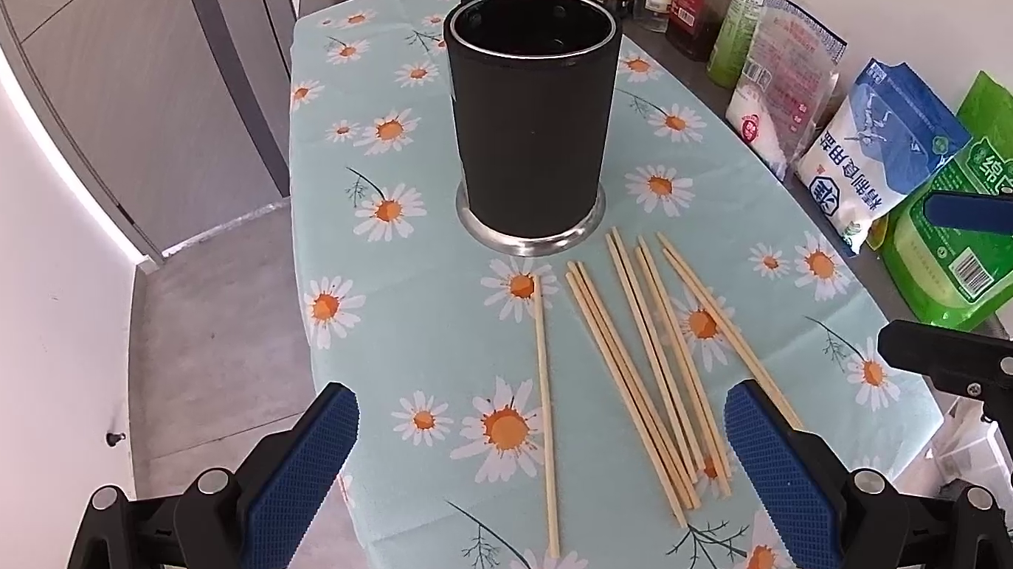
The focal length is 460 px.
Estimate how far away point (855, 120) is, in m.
0.32
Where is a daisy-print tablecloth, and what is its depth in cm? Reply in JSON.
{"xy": [367, 239], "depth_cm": 34.7}
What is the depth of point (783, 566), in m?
0.21
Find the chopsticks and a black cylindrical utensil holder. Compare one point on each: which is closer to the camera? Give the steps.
Chopsticks: pixel (653, 354), depth ≈ 29.8 cm
Black cylindrical utensil holder: pixel (533, 113), depth ≈ 24.5 cm
Depths: 24.5 < 29.8
Answer: black cylindrical utensil holder
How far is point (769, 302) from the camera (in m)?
0.33
